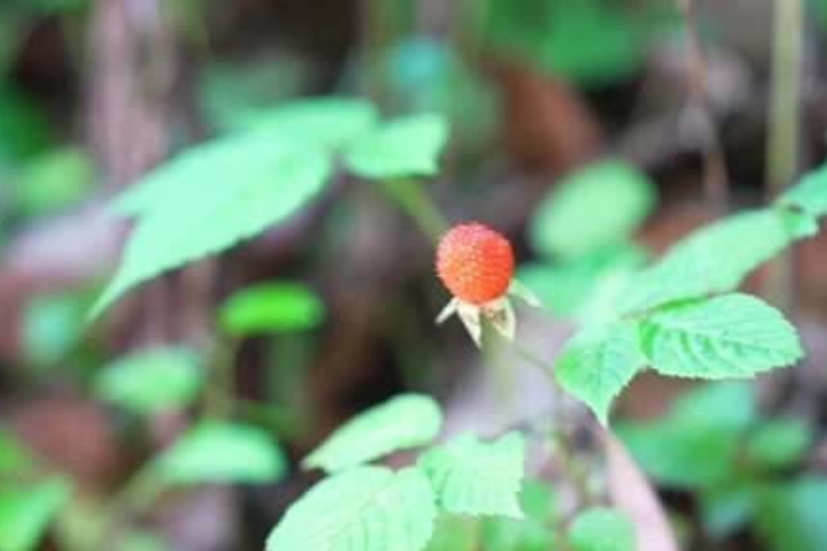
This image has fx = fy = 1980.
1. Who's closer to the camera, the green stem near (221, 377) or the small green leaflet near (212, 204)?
small green leaflet
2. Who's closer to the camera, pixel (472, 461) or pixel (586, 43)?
pixel (472, 461)
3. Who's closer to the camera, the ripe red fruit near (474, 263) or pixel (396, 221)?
ripe red fruit near (474, 263)
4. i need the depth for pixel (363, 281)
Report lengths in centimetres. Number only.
52.2
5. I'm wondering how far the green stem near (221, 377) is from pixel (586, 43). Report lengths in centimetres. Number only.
15.8
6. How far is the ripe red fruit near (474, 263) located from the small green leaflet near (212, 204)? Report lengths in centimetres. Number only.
7.9
